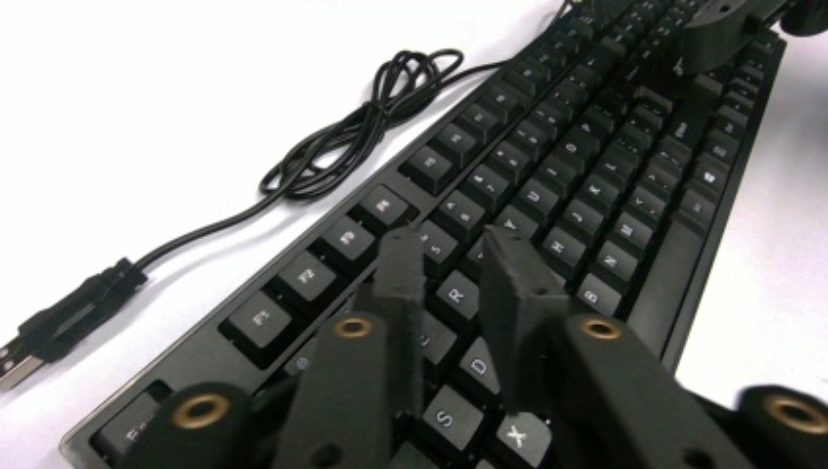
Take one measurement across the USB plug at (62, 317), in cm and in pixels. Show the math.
Real size ≈ 1.3 cm
Edge pixels: (53, 304), (77, 340)
Size in the image = √((77 - 53)² + (340 - 304)²) = 43 px
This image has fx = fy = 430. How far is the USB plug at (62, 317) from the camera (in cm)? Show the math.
Distance from the camera = focal length × real size / size in the image = 430 × 1.3 / 43 = 13.0 cm
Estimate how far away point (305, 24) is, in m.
0.243
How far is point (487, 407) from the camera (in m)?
0.125
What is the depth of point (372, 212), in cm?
15.0
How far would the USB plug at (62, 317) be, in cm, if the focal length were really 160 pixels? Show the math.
Distance from the camera = focal length × real size / size in the image = 160 × 1.3 / 43 = 4.8 cm
